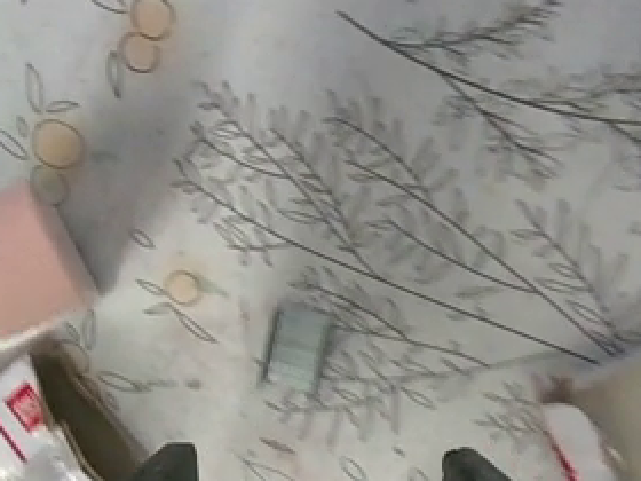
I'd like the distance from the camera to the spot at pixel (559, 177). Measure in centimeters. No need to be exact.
roughly 18 centimeters

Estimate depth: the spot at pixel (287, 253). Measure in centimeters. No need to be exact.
roughly 20 centimeters

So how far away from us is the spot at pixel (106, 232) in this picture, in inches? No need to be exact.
roughly 8 inches

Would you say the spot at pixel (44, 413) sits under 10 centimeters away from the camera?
no

